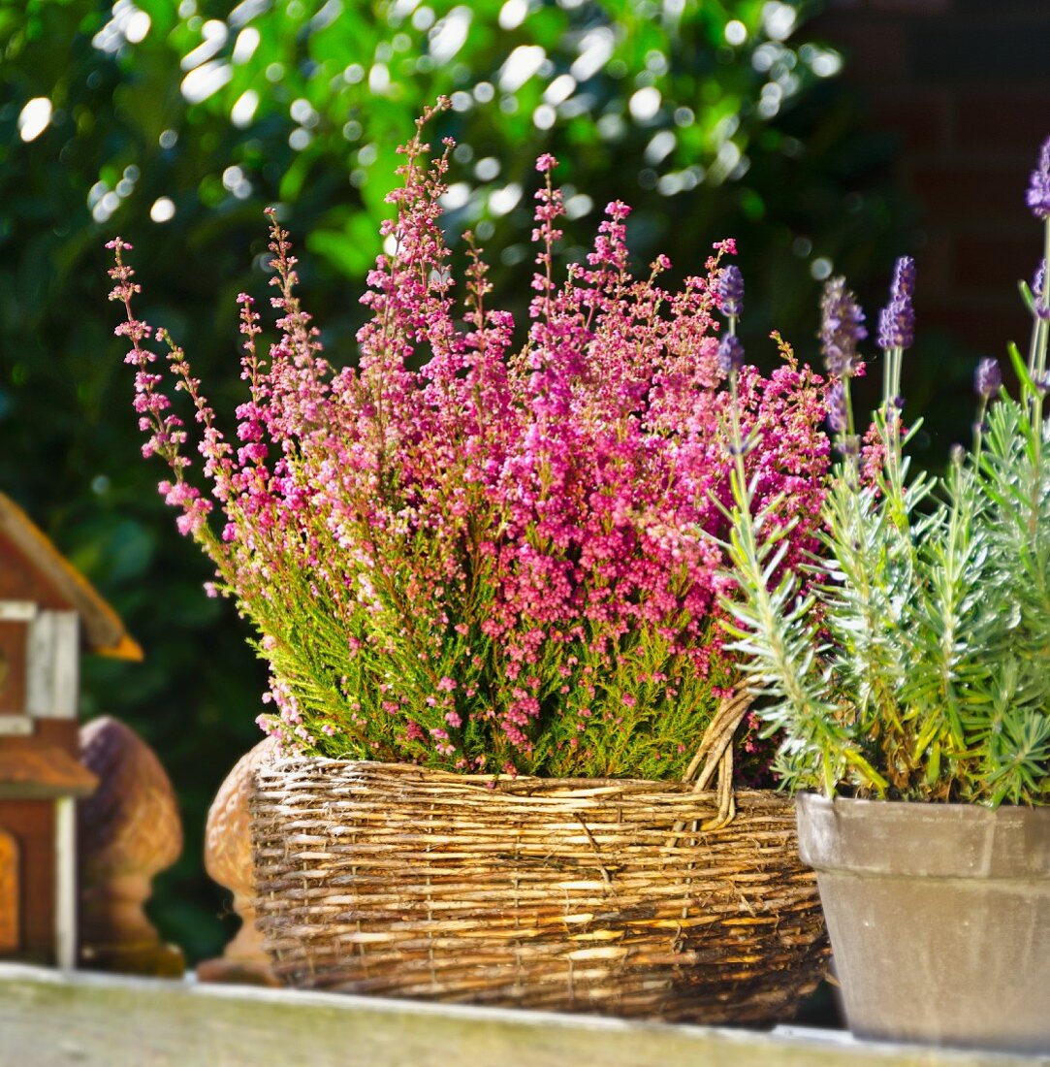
how long is the thing, the woven basket rim @ [490, 777] 28.5 cm.
If you measured the wicker basket @ [537, 888] with a tape, what would you get along its longest side? 30.1 cm.
The heather plant @ [490, 499] width? 36.4 cm.
How far back from the lens is the purple lavender flower @ [840, 328]? 104.3 cm.
How long is the purple lavender flower @ [840, 328] at its longest point? 4.8 cm.
How wide do my fingers need to spread to hold the purple lavender flower @ [840, 328]? 2.1 cm.
